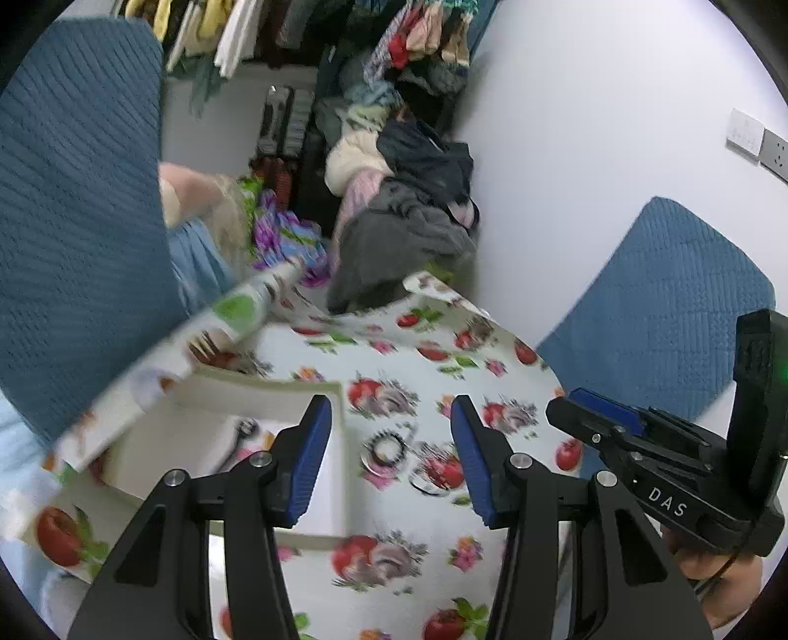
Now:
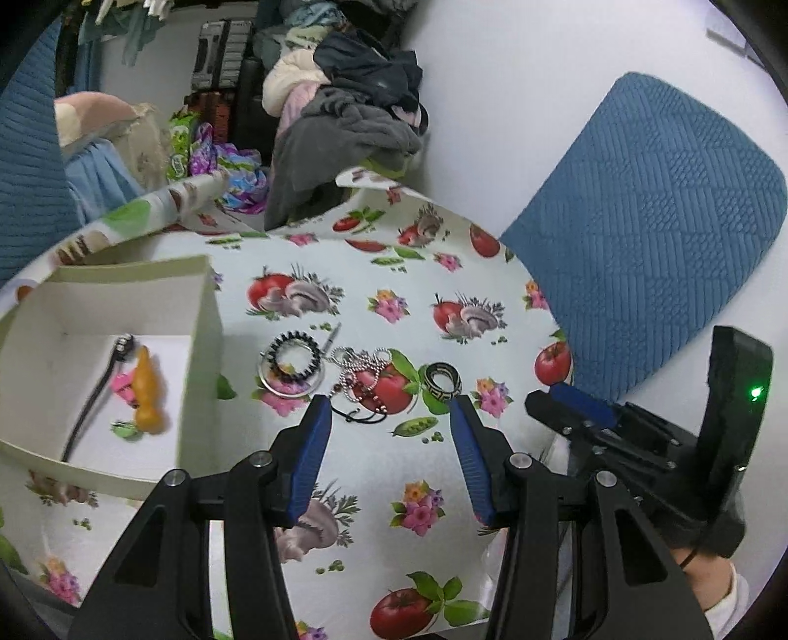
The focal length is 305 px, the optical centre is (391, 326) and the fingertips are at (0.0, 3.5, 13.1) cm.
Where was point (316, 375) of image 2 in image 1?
[402, 462]
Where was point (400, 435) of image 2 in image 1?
[457, 505]
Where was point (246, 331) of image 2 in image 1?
[350, 425]
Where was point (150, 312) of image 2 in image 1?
[270, 405]
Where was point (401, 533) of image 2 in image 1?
[452, 570]
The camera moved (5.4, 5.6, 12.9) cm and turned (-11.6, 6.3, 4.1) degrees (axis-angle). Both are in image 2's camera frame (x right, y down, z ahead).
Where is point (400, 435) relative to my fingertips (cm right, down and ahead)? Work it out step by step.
In image 1: (457, 505)
Lens distortion: too large to triangulate
Depth by eye ≈ 28.5 cm
Right of the camera ≈ 0.9 cm
Down from the camera ≈ 10.7 cm
Offset = (right, down, depth) - fingertips = (0.9, 10.7, 28.5) - (0.0, 3.5, 13.1) = (0.9, 7.2, 15.4) cm
Would the fingertips close on that exact spot? no
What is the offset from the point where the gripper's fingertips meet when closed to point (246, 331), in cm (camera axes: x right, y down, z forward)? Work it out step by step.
In image 1: (350, 425)
Lens distortion: too large to triangulate
Depth by eye ≈ 29.7 cm
Right of the camera ≈ -15.3 cm
Down from the camera ≈ 0.4 cm
Offset = (right, down, depth) - fingertips = (-15.3, 0.4, 29.7) - (0.0, 3.5, 13.1) = (-15.3, -3.1, 16.6) cm
Would the fingertips close on that exact spot? no
